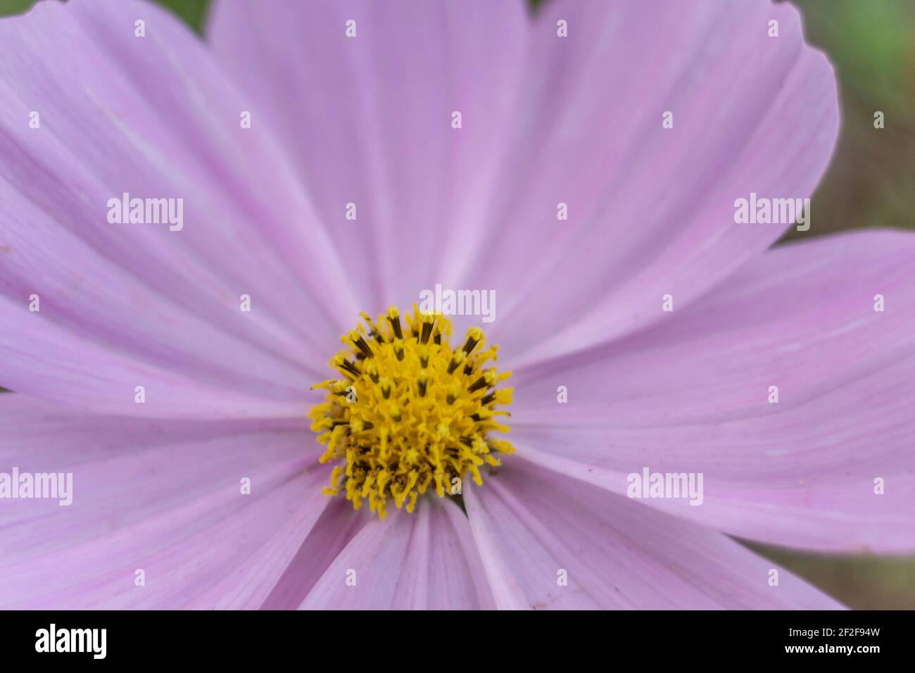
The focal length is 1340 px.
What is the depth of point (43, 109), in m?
0.09
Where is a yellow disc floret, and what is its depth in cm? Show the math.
Position in the image: (410, 410)
Edge pixels: (333, 495), (478, 328)
Apparent span = √((478 − 333)² + (495 − 328)²) = 221 px
Real span ≈ 1.4 cm
Distance from the camera = focal length × real span ÷ apparent span = 1340 × 1.4 ÷ 221 = 8.5 cm
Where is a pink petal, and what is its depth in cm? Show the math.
Position in the image: (613, 552)
Edge pixels: (470, 519), (838, 605)
Apparent span = √((838 − 470)² + (605 − 519)²) = 378 px
Real span ≈ 2.4 cm
Distance from the camera = focal length × real span ÷ apparent span = 1340 × 2.4 ÷ 378 = 8.5 cm
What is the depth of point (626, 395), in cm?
9.1
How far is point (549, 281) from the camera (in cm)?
9.7
